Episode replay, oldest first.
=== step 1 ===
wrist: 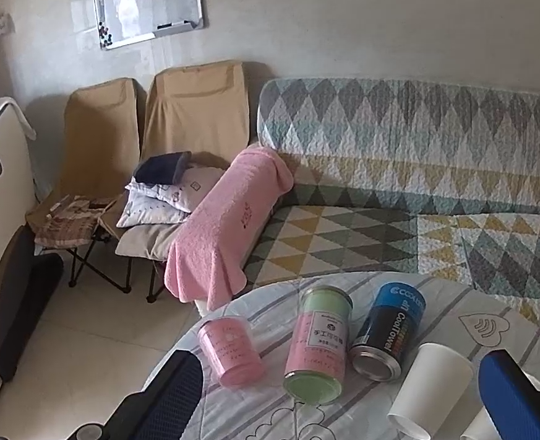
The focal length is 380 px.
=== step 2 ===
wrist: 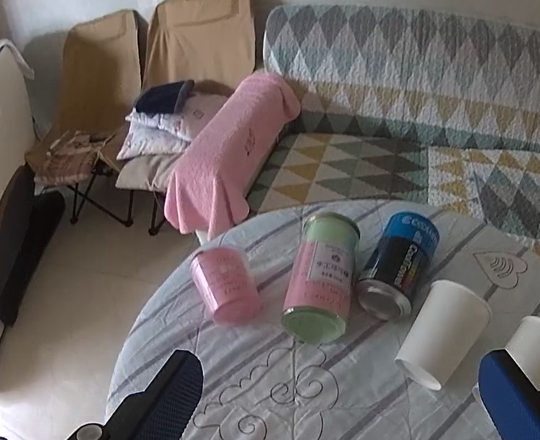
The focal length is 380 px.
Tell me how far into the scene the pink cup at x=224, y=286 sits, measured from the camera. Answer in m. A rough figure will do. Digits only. 0.4
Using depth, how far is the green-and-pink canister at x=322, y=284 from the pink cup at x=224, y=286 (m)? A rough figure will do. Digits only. 0.1
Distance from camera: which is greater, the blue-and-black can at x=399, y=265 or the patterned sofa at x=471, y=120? patterned sofa
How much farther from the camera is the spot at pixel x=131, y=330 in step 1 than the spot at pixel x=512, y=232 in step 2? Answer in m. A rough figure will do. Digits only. 0.7
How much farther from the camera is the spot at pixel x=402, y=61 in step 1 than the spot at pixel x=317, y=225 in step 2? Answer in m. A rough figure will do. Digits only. 0.9
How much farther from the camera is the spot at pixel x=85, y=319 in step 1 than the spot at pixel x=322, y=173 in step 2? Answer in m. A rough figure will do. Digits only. 0.5
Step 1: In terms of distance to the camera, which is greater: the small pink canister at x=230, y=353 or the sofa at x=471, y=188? sofa
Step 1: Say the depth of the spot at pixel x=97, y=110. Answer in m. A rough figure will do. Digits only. 1.8
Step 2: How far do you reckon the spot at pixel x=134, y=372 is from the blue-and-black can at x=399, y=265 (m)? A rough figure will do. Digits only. 0.3
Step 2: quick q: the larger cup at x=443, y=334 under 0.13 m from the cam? nope
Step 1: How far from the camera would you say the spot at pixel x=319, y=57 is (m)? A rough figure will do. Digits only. 1.4
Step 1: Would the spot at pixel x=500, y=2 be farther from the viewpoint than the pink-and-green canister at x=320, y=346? yep
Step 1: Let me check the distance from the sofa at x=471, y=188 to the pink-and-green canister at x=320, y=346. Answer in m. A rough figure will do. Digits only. 1.1
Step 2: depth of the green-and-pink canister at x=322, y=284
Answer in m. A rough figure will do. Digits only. 0.4
